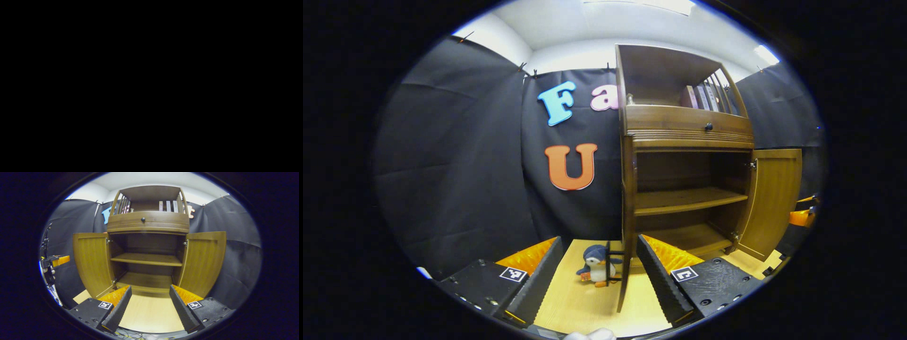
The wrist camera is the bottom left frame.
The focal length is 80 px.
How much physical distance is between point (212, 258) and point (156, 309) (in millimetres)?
525

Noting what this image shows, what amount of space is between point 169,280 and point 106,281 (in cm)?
59.9

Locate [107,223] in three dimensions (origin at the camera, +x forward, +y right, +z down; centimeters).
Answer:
(91.4, -66.6, -59.8)

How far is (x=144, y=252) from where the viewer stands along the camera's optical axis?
85.0 cm

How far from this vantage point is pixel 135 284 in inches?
25.31

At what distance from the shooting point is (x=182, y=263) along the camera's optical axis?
47.2 centimetres

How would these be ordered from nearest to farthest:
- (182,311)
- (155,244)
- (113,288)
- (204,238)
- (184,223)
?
(182,311), (204,238), (184,223), (113,288), (155,244)

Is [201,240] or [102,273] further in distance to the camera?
[102,273]

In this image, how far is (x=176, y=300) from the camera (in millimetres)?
97

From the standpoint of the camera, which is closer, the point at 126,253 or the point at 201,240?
the point at 201,240

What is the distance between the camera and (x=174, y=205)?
1.820 ft

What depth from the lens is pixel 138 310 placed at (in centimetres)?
41.9

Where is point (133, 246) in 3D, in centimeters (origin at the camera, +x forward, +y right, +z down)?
(84.0, -18.7, -14.4)

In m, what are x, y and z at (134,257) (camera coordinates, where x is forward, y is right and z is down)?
(0.596, -0.124, -0.005)

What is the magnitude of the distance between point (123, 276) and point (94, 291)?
0.420 m

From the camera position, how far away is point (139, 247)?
84.0 cm

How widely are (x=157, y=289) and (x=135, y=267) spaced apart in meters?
0.433

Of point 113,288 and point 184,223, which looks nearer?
point 184,223

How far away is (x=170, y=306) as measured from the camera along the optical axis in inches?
18.35

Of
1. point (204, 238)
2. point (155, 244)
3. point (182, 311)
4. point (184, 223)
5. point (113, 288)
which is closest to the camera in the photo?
point (182, 311)

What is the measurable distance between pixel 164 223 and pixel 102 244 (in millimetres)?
424

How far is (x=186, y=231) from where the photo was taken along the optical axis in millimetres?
395

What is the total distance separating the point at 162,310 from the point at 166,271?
0.523 metres
